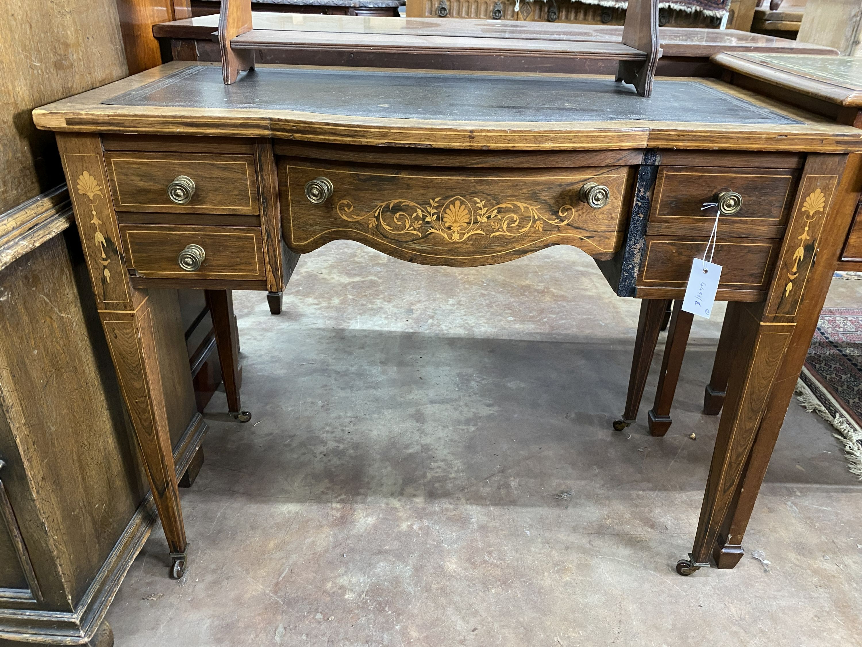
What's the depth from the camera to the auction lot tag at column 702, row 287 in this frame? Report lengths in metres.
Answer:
1.08m.
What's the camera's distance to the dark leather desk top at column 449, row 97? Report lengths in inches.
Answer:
46in.
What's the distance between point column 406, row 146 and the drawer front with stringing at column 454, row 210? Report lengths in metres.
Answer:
0.11m.
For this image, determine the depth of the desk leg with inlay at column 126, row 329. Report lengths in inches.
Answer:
44in.
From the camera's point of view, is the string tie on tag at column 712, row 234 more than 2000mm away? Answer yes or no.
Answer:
No.
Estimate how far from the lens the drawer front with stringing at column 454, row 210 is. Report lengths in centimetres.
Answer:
106cm.
